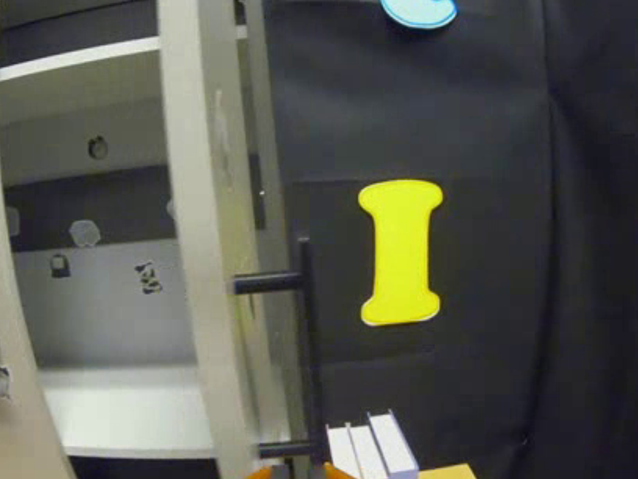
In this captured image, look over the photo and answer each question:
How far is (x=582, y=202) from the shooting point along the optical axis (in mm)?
846

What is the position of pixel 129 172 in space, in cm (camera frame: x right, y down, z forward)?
(-28.3, -11.4, 70.0)

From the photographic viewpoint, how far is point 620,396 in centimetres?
75.7

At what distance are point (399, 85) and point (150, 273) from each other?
54.5 centimetres

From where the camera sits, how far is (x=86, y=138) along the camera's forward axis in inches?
27.03

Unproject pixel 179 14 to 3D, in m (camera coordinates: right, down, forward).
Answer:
(-0.050, -0.094, 0.161)

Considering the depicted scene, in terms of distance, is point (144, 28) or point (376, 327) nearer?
point (144, 28)

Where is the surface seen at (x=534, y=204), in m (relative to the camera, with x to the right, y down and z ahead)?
(0.403, -0.075, 0.869)

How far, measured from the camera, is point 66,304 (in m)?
0.72

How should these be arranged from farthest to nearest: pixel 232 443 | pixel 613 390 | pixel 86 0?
pixel 613 390 → pixel 86 0 → pixel 232 443

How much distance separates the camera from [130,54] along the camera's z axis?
1.435 ft

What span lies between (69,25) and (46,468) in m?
0.73

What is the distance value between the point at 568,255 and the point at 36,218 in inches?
36.97

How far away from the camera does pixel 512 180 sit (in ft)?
2.82

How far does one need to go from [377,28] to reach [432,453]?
0.94 m

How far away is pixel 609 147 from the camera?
2.542 ft

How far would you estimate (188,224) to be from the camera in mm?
174

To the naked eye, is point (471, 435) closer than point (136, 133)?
No

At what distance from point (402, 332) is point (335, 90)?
0.50 meters

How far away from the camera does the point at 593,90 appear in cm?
78.4

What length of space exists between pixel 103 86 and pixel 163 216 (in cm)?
24.1

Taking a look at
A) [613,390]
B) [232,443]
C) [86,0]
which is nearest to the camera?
[232,443]
